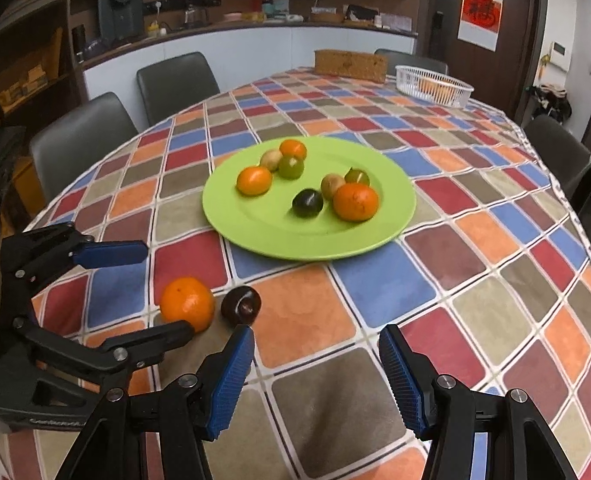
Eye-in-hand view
1. Is the surface at <287, 174> or the brown woven box near <350, 65> the nearer one?
the surface at <287, 174>
2. How far is the white basket near <435, 86> located from the dark plum near <240, 305>?
0.776m
3. Of the surface at <507, 162> and the white basket near <435, 86>, which has the smaller depth?
the surface at <507, 162>
4. If you measured from the camera, would the dark plum near <240, 305> or the green plate near <244, 228> be closer?
the dark plum
5. Depth reading at the surface at <308, 42>?
1.593m
6. Work out how far the surface at <539, 285> is from the camera's viewpoint.
0.186m
7. Along the viewing direction, how far away is the surface at <457, 228>?
0.245m
8. What depth would a depth sensor at the camera report for the surface at <221, 74>?
1.200m
